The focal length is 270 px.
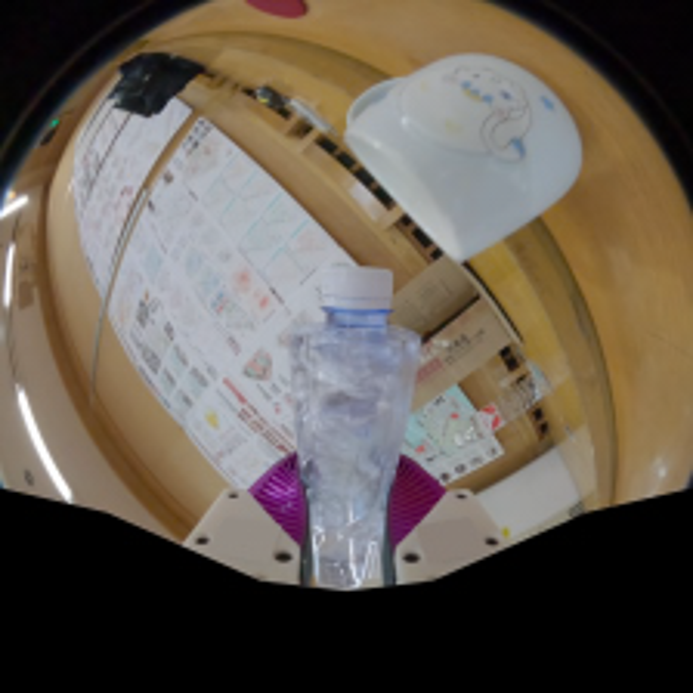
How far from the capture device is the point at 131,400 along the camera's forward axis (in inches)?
49.31

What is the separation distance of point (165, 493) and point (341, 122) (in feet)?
8.261

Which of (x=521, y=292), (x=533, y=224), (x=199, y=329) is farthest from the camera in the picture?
(x=199, y=329)

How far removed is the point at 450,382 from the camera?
0.524 meters

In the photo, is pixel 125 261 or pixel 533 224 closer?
pixel 533 224

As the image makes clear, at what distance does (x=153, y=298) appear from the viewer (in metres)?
0.921

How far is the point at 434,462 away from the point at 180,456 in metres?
1.372

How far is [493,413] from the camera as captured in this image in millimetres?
506

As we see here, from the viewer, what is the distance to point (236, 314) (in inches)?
32.81

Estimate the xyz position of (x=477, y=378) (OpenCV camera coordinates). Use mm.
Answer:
(385, 98, 726)

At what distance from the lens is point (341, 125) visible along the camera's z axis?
30.1 cm

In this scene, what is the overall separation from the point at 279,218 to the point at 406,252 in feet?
1.208

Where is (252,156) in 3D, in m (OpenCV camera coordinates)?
(-0.296, -0.591, 0.650)

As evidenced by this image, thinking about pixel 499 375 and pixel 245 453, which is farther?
pixel 245 453

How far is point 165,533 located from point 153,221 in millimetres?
2240

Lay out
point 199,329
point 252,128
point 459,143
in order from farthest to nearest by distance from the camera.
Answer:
point 199,329 → point 252,128 → point 459,143

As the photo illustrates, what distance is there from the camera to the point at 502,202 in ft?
0.253

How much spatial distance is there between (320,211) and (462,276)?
420 mm

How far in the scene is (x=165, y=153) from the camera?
69.0 cm

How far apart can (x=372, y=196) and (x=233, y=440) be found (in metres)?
1.071

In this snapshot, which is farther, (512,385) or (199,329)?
(199,329)

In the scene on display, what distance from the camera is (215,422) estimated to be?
3.447 feet

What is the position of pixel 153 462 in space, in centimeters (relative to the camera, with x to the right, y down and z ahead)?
(-142.1, 85.7, 144.6)
